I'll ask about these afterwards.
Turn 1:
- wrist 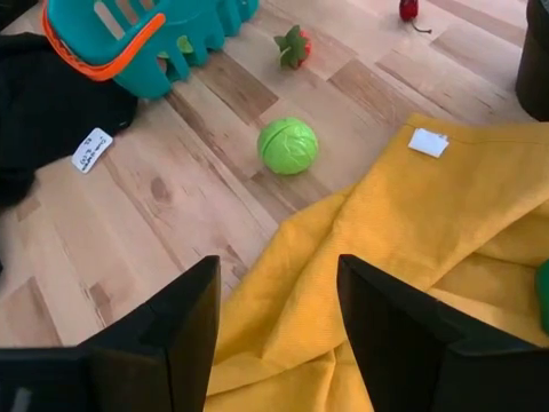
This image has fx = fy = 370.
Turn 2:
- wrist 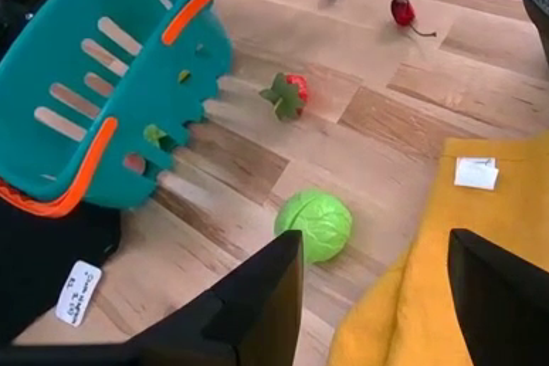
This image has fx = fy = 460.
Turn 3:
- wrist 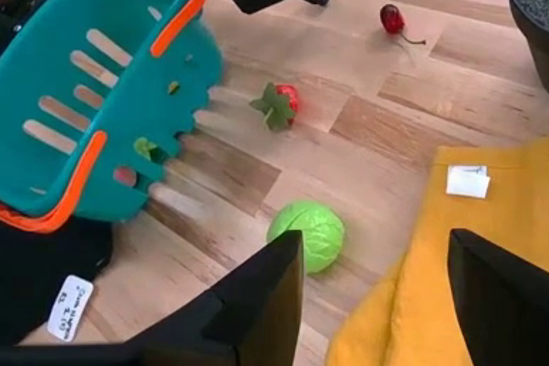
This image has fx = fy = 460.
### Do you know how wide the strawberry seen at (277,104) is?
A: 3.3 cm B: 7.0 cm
A

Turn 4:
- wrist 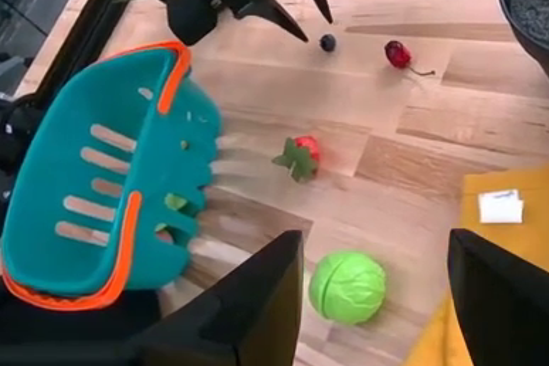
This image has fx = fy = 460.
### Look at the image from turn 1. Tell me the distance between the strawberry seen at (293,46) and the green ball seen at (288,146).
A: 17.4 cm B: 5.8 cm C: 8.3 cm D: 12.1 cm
D

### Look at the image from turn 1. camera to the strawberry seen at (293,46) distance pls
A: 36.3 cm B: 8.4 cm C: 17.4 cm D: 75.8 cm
A

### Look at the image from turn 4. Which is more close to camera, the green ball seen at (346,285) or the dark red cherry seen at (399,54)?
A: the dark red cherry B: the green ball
B

